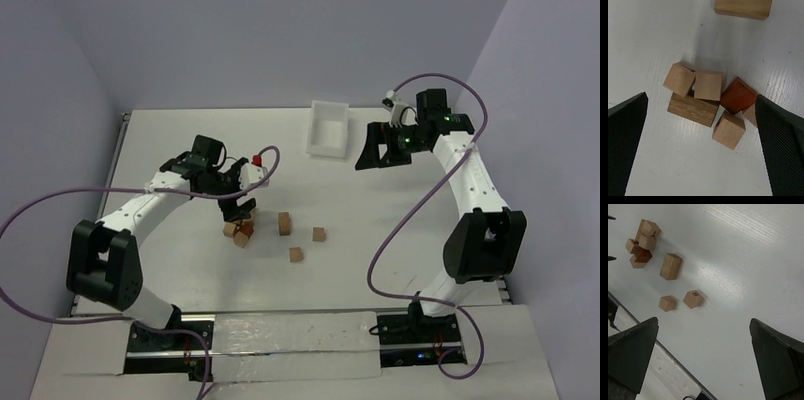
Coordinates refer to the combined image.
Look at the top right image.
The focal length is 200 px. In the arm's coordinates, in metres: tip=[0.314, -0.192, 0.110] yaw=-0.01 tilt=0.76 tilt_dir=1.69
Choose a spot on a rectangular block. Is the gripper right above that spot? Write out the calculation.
Rectangular block: pixel (744, 0)
Spot straight below the gripper: (711, 82)
Offset right in the picture: about 0.033 m
Offset up in the picture: about 0.087 m
Picture right, in the arm's axes = (cos(yaw), sin(yaw)) = (cos(-0.01), sin(-0.01)) = (1.000, -0.010)
Picture up, in the arm's axes = (-sin(yaw), cos(yaw)) = (0.010, 1.000)
Move = offset right * picture right + offset up * picture up = 0.033 * (1.000, -0.010) + 0.087 * (0.010, 1.000) = (0.034, 0.087) m
Target = tip + move = (0.314, -0.192) + (0.034, 0.087) = (0.348, -0.105) m
Distance to move = sqrt(0.034^2 + 0.087^2) = 0.093 m
Lined up (within 0.02 m)? 0.093 >= 0.02, so no
